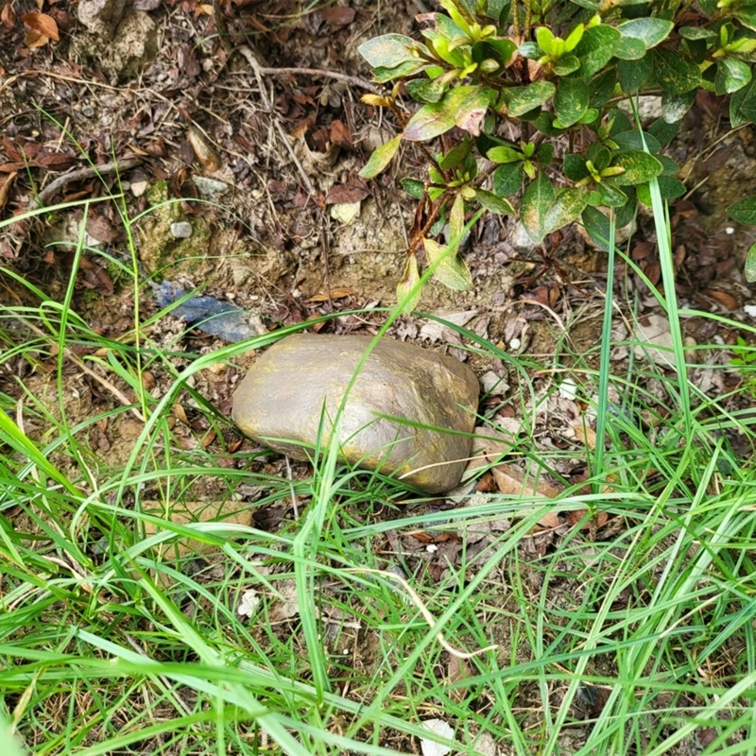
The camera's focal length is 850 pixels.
- The glossy leaf located at (537,207) is it farther from camera than the spot at (346,260)? True or false?
- False
- Along the viewing direction, how far away is the green leaf located at (438,115)? No need to be exact.
- About 0.44 meters
- Give the depth of the spot at (152,150) relative to the camera. No need to be exact.
- About 0.60 meters
- quick q: the small branch located at (324,75) under 0.3 meters from the cam? True or false?
- False
- Estimate depth: the brown rock located at (371,396). No need to be exact.
- About 0.53 meters
